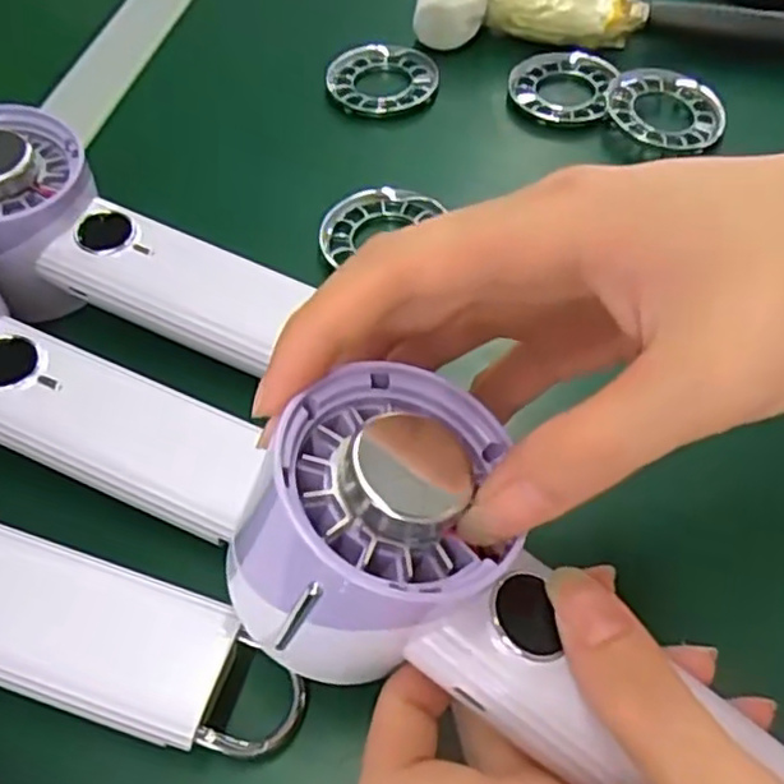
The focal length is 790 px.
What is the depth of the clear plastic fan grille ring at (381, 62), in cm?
40.9
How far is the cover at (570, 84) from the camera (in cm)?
40.1
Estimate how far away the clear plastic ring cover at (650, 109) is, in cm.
38.2
